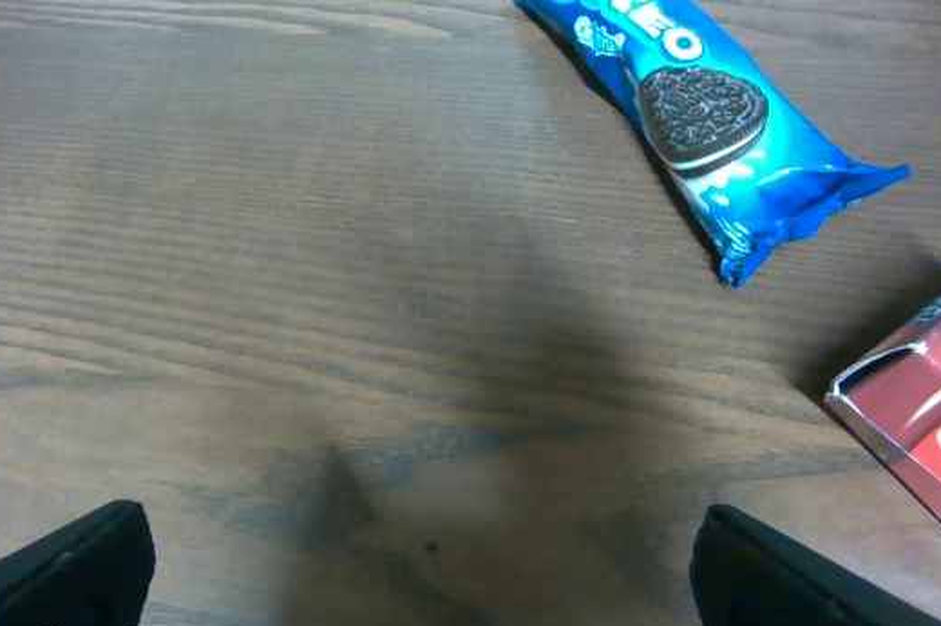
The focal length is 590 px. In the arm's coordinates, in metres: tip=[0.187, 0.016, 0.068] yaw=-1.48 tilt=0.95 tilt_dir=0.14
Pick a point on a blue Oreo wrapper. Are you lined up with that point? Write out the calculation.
Blue Oreo wrapper: pixel (764, 178)
Spot straight below the gripper: (429, 579)
Gap right in the image ~ 0.106 m
Gap up in the image ~ 0.112 m
Image right, in the arm's axes = (cos(yaw), sin(yaw)) = (cos(-1.48), sin(-1.48)) = (0.091, -0.996)
Image up, in the arm's axes = (-sin(yaw), cos(yaw)) = (0.996, 0.091)
Move = gap right * image right + gap up * image up = 0.106 * (0.091, -0.996) + 0.112 * (0.996, 0.091) = (0.121, -0.095) m
Target = tip + move = (0.187, 0.016) + (0.121, -0.095) = (0.308, -0.079) m
Length of the move = sqrt(0.121**2 + (-0.095)**2) = 0.154 m
Lined up (within 0.02 m)? 0.154 >= 0.02, so no
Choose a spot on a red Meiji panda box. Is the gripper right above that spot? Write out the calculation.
Red Meiji panda box: pixel (909, 397)
Spot straight below the gripper: (429, 579)
Gap right in the image ~ 0.122 m
Gap up in the image ~ 0.039 m
Image right, in the arm's axes = (cos(yaw), sin(yaw)) = (cos(-1.48), sin(-1.48)) = (0.091, -0.996)
Image up, in the arm's axes = (-sin(yaw), cos(yaw)) = (0.996, 0.091)
Move = gap right * image right + gap up * image up = 0.122 * (0.091, -0.996) + 0.039 * (0.996, 0.091) = (0.050, -0.118) m
Target = tip + move = (0.187, 0.016) + (0.050, -0.118) = (0.237, -0.102) m
Length of the move = sqrt(0.050**2 + (-0.118)**2) = 0.128 m
Lined up (within 0.02 m)? 0.128 >= 0.02, so no
